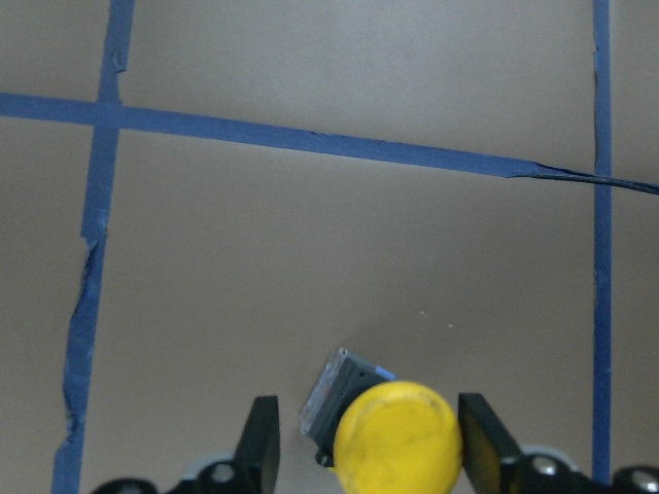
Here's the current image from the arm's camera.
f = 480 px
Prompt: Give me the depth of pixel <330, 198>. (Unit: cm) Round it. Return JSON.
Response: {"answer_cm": 22}

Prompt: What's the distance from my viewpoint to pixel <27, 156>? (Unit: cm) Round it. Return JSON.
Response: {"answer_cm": 19}

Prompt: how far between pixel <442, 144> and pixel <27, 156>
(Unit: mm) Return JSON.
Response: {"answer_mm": 179}

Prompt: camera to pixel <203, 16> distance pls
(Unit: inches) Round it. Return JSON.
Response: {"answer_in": 8}

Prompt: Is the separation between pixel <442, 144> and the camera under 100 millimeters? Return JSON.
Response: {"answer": false}

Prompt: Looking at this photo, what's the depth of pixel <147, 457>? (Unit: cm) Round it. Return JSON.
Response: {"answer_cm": 19}

